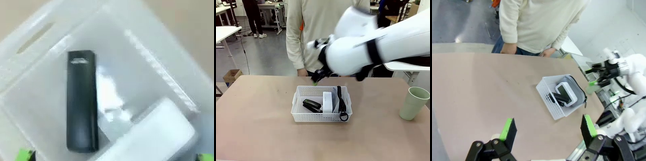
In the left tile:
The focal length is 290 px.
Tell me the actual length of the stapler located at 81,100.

Approx. 113 millimetres.

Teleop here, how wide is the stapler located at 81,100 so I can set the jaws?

Approx. 34 millimetres.

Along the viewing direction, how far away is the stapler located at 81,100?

Approx. 313 millimetres.

